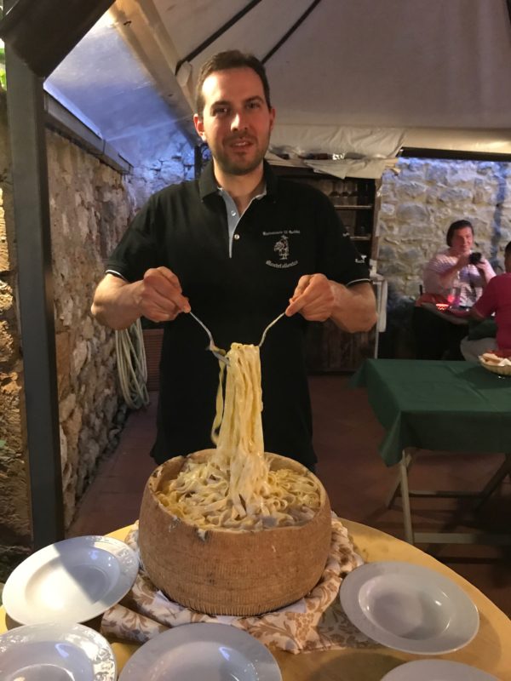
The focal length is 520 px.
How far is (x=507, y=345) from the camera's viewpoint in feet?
10.3

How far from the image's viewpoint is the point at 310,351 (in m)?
5.03

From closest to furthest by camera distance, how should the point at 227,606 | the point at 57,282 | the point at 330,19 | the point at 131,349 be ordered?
1. the point at 227,606
2. the point at 57,282
3. the point at 330,19
4. the point at 131,349

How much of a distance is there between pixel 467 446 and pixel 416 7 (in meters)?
2.29

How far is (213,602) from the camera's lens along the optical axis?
32.5 inches

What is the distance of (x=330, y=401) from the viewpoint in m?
4.32

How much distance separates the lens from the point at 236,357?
3.46 feet

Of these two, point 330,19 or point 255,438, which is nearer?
point 255,438

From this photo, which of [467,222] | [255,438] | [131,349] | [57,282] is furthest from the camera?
[467,222]

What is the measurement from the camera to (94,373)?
3.16 meters

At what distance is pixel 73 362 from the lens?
8.79 ft

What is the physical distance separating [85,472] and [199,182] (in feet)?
6.35

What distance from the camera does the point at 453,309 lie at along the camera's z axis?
4.55 metres

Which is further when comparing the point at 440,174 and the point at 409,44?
the point at 440,174

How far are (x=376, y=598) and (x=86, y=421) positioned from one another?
2327 millimetres

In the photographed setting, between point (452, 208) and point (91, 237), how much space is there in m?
3.90

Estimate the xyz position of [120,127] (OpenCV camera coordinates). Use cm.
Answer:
(-88, -139, 338)

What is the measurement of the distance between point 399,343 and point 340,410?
178cm

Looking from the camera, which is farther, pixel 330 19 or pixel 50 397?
pixel 330 19

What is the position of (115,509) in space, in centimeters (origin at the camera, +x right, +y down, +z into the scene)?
(-72, 86, 266)

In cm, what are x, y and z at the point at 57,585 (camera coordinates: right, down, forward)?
(-35, 43, 91)

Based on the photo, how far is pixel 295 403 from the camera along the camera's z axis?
1.54 metres

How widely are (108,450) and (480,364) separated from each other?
2.25 metres
